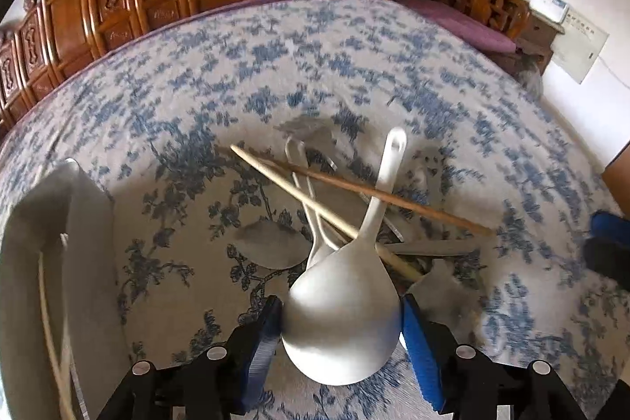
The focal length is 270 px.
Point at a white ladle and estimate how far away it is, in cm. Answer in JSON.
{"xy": [341, 333], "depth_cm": 10.4}
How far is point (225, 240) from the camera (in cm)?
15.8
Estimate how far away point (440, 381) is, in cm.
6.8
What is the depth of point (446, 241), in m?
0.164
